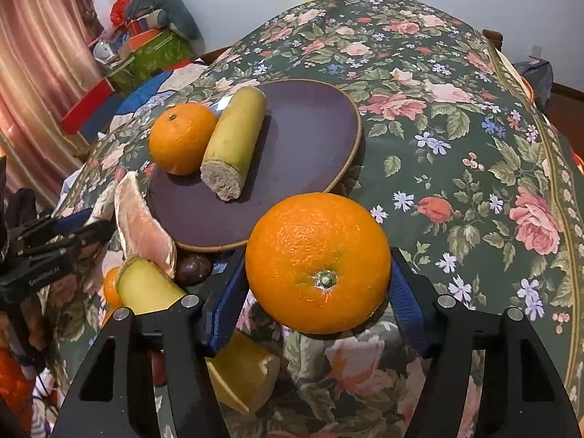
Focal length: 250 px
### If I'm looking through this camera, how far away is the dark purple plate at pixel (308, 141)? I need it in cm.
Approx. 19.6 cm

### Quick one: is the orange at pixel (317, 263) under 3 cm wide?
No

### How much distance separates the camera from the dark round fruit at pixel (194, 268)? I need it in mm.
Approx. 137 mm

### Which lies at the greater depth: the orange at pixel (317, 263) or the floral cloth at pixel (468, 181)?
The floral cloth

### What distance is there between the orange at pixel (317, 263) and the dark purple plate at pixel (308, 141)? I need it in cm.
Approx. 12.8 cm

